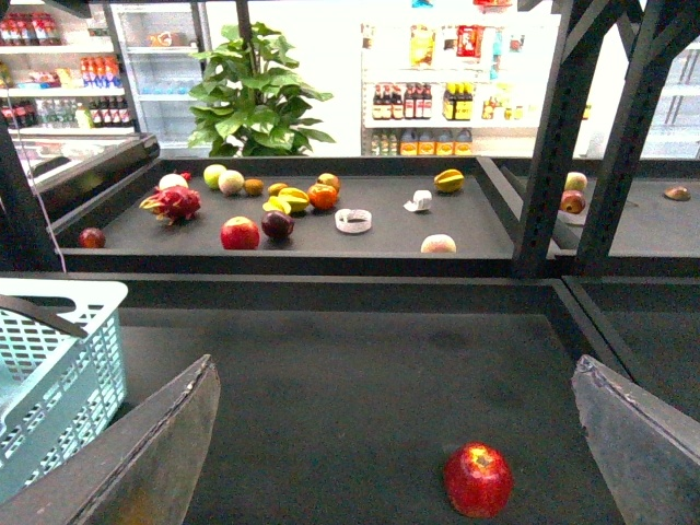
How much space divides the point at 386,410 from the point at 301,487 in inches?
6.59

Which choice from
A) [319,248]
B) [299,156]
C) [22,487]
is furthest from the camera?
[299,156]

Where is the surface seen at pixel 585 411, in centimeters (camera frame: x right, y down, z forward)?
(5.1, 3.2, 9.5)

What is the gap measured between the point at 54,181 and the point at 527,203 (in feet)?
3.791

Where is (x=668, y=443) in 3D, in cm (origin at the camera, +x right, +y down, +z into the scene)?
(5.3, 2.9, 7.2)

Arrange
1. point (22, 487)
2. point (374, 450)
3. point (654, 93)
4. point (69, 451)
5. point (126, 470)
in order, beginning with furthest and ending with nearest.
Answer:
point (654, 93) > point (374, 450) > point (69, 451) > point (22, 487) > point (126, 470)

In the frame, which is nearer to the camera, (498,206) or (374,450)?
(374,450)

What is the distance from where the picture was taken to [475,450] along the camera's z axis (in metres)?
0.504

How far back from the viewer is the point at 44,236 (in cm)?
88.5

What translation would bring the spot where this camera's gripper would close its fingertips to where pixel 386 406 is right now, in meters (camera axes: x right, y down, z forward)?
(0.047, 0.187, 0.557)

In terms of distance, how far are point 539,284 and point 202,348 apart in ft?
2.085

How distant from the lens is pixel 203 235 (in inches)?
45.50

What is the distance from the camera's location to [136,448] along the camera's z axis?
0.229 feet

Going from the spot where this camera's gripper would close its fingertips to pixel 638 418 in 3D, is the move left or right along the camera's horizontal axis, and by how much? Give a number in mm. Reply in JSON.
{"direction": "right", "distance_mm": 44}

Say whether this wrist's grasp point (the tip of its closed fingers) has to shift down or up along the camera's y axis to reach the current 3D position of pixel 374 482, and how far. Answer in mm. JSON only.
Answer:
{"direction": "down", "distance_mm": 250}

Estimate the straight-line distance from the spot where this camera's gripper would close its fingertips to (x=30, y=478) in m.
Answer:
0.505

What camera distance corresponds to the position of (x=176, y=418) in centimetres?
7.8

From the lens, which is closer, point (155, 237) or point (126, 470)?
point (126, 470)

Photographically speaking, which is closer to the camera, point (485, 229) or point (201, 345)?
point (201, 345)

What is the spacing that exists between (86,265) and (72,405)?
524 millimetres

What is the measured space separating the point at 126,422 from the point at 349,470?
0.548 m

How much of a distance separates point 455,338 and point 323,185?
0.708 meters

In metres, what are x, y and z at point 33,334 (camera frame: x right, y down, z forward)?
(-0.446, 0.093, 0.606)

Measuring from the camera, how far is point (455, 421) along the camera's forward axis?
629 millimetres

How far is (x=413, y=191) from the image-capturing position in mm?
1423

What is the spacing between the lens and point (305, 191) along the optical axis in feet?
4.698

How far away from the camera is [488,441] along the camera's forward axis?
23.52 inches
